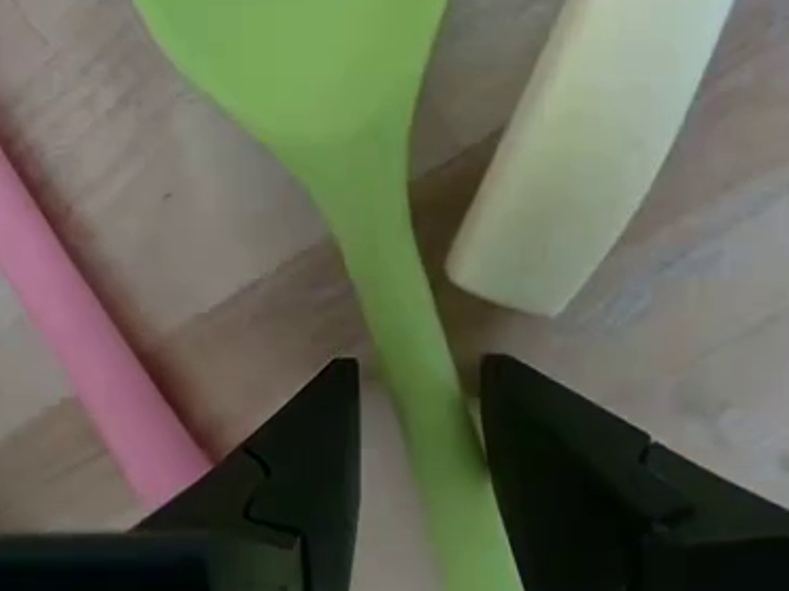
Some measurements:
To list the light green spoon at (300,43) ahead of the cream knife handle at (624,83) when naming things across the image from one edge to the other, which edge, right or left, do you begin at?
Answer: left
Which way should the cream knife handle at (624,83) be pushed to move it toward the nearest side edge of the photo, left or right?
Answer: right
